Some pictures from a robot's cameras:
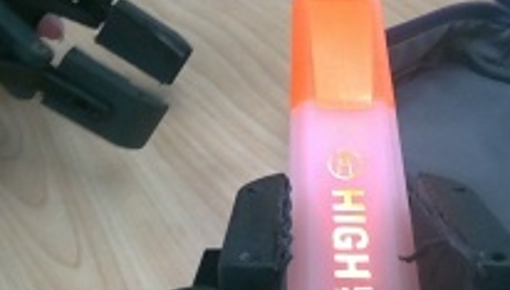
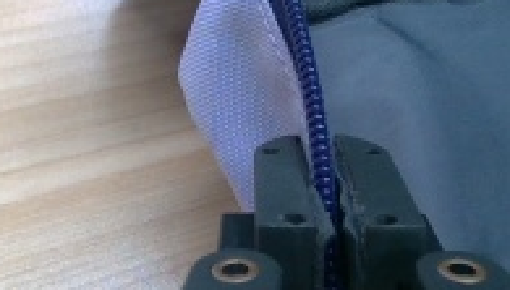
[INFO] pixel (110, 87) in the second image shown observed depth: 0.193 meters.
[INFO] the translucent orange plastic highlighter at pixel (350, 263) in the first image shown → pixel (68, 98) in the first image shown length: 0.146 meters.
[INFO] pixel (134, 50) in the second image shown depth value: 0.203 meters.
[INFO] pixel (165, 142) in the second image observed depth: 0.184 meters.
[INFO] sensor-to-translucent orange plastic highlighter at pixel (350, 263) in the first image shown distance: 0.079 meters.
